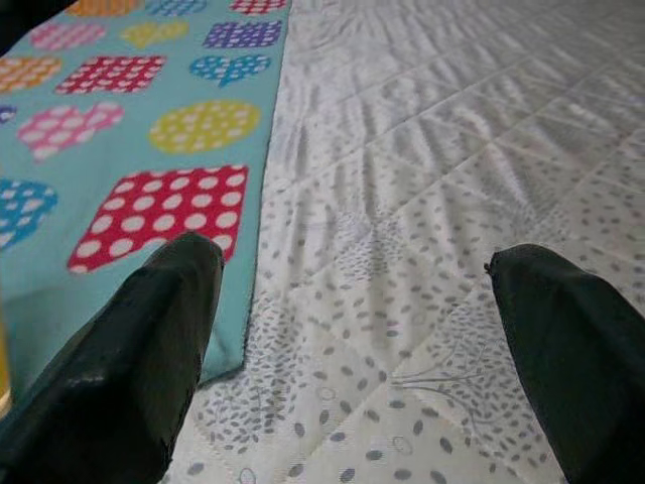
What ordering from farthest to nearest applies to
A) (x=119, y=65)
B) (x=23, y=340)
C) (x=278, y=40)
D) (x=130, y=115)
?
1. (x=278, y=40)
2. (x=119, y=65)
3. (x=130, y=115)
4. (x=23, y=340)

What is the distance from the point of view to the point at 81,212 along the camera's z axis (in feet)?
1.234

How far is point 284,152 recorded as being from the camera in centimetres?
44.3

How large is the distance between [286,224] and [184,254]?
10.78 inches

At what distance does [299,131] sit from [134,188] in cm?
19.0

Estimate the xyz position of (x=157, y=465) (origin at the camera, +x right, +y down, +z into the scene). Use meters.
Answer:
(-0.028, 0.038, 0.068)

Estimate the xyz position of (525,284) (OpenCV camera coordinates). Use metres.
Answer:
(0.042, 0.010, 0.086)

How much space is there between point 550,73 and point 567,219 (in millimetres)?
336

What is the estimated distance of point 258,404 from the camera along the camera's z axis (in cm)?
23.4

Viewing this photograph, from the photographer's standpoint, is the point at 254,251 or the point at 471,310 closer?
the point at 471,310

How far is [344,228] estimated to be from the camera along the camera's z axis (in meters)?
0.351

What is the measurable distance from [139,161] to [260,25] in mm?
467

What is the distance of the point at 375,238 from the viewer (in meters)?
0.341

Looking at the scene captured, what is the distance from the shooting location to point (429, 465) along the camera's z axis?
0.702 feet

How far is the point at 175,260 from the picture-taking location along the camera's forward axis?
3.13 inches

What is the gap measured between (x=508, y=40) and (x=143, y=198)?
0.633m

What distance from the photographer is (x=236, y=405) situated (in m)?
0.232

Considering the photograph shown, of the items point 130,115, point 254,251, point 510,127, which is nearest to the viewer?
point 254,251

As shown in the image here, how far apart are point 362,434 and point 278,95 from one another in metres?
0.450

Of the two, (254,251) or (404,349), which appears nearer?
(404,349)

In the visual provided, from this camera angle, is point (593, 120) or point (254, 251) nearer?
point (254, 251)

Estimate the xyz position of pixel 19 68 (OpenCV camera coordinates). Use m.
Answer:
(-0.476, -0.264, 0.642)

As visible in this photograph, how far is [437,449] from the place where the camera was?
22.0 centimetres
